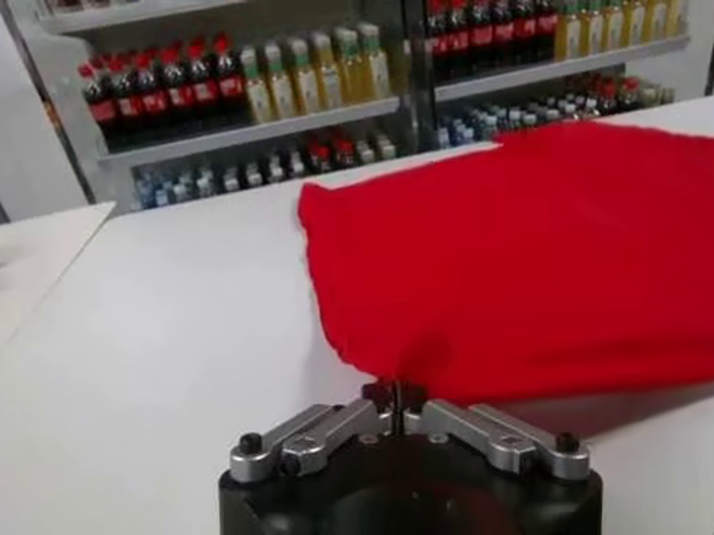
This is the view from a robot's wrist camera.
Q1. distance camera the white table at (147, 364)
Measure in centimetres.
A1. Approx. 40.3 centimetres.

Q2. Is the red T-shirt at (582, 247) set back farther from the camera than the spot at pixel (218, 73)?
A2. No.

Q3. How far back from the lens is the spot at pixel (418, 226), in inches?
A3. Approx. 20.0 inches.

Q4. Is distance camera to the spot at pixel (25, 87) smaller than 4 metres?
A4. Yes.

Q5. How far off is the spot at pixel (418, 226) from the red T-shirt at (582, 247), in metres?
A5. Approx. 0.163 metres.

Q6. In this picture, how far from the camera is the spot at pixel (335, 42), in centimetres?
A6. Approx. 144.1 centimetres.

